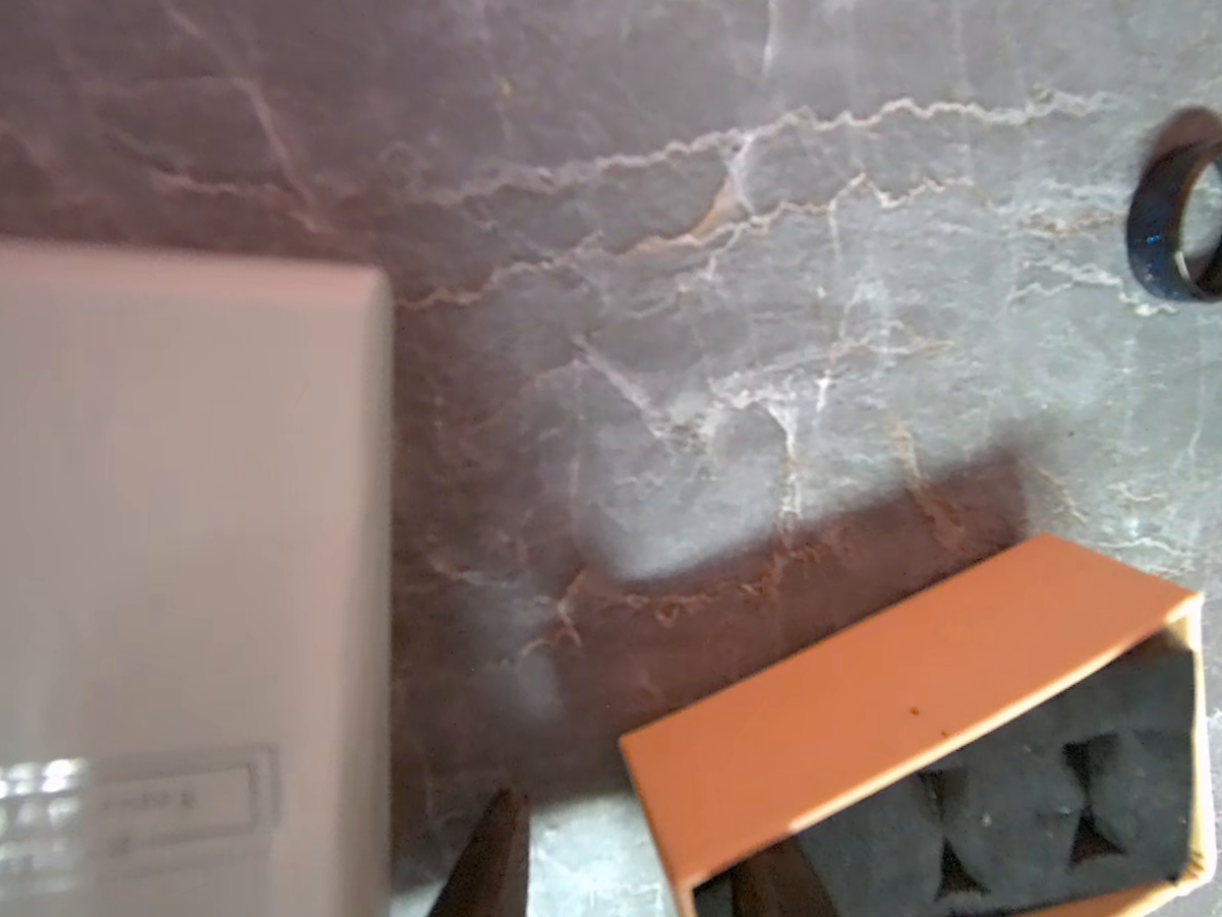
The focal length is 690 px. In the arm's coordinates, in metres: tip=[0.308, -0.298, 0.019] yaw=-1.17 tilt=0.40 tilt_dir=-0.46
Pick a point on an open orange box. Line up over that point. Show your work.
Open orange box: at (917, 675)
Spot straight below the gripper: (630, 822)
Offset right in the image ≈ 0.038 m
Offset up in the image ≈ 0.020 m
Image right, in the arm's axes = (cos(yaw), sin(yaw)) = (cos(-1.17), sin(-1.17)) = (0.390, -0.921)
Image up, in the arm's axes = (-sin(yaw), cos(yaw)) = (0.921, 0.390)
Move = offset right * image right + offset up * image up = 0.038 * (0.390, -0.921) + 0.020 * (0.921, 0.390) = (0.033, -0.027) m
Goal = tip + move = (0.308, -0.298) + (0.033, -0.027) = (0.341, -0.325) m
Length of the move = sqrt(0.033^2 + (-0.027)^2) = 0.043 m
Already lined up (within 0.02 m)? 0.043 >= 0.02, so no
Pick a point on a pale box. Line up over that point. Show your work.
Pale box: at (20, 622)
Spot straight below the gripper: (630, 822)
Offset right in the image ≈ -0.052 m
Offset up in the image ≈ 0.048 m
Image right, in the arm's axes = (cos(yaw), sin(yaw)) = (cos(-1.17), sin(-1.17)) = (0.390, -0.921)
Image up, in the arm's axes = (-sin(yaw), cos(yaw)) = (0.921, 0.390)
Move = offset right * image right + offset up * image up = -0.052 * (0.390, -0.921) + 0.048 * (0.921, 0.390) = (0.024, 0.067) m
Goal = tip + move = (0.308, -0.298) + (0.024, 0.067) = (0.332, -0.231) m
Length of the move = sqrt(0.024^2 + 0.067^2) = 0.071 m
Already lined up (within 0.02 m)? 0.071 >= 0.02, so no
